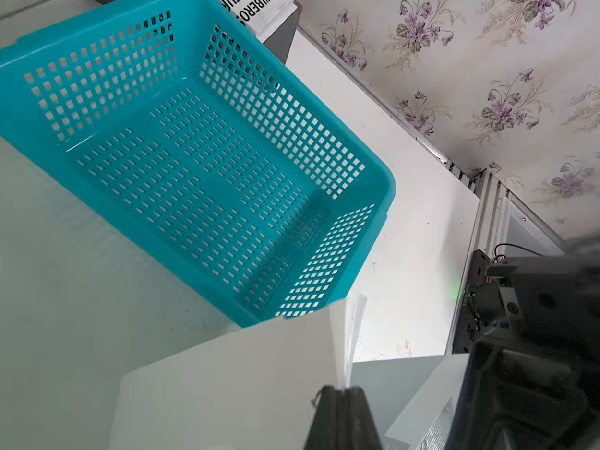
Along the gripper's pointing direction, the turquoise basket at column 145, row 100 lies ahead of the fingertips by 36.8 cm.
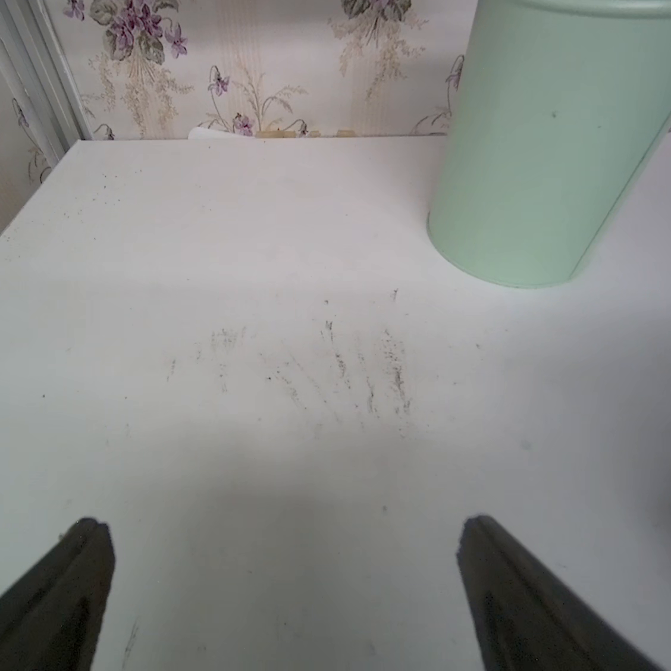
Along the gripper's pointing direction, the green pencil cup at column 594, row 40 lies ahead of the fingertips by 12.2 cm.
